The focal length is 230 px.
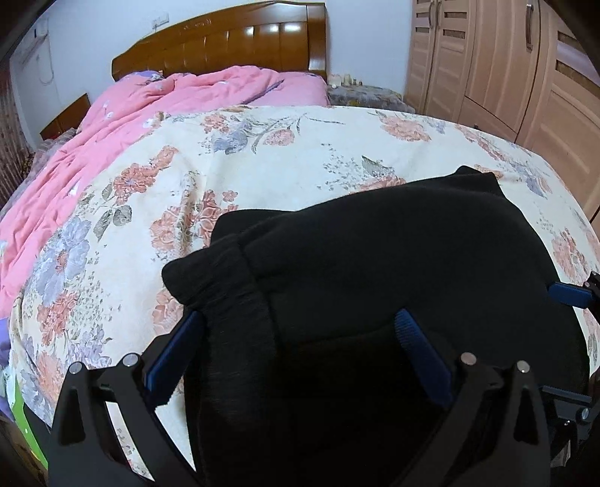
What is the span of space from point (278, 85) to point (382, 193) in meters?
1.155

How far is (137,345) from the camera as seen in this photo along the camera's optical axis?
142mm

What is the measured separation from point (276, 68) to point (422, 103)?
992mm

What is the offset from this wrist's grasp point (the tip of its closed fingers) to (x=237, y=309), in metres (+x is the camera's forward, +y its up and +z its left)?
(-0.009, 0.000, 0.034)

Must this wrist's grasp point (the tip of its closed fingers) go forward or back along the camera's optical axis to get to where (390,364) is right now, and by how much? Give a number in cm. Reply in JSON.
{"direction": "back", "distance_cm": 2.6}

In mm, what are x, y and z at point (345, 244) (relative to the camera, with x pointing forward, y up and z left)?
(127, 1, -26)

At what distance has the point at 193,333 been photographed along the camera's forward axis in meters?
0.097

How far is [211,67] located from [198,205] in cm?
163.5

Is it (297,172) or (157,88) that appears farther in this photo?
(157,88)

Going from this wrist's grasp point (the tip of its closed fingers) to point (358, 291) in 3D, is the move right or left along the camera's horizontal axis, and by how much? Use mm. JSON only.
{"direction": "right", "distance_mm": 34}

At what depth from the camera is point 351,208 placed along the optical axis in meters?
0.137

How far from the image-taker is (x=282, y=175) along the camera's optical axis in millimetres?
265

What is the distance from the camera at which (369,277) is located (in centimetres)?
12.6

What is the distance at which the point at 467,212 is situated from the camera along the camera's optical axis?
0.144 metres

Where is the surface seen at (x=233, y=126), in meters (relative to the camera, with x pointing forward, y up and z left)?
(0.372, 0.221, 0.120)

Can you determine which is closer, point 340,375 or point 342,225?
point 340,375

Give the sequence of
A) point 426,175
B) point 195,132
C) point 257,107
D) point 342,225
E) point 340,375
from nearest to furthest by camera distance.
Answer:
point 340,375, point 342,225, point 426,175, point 195,132, point 257,107

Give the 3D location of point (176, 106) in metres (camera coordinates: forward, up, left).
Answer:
(0.676, 0.541, 0.471)

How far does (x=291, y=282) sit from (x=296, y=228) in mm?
30

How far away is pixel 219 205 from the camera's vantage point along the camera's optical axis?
0.766 feet

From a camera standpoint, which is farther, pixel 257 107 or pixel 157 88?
pixel 157 88

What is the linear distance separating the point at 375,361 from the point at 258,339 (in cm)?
6.4

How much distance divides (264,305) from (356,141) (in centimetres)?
29.1

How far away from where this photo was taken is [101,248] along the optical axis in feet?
0.671

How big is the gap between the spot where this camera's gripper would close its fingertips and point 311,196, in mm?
141

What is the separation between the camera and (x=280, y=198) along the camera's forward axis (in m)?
0.238

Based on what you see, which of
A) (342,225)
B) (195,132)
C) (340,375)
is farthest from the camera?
(195,132)
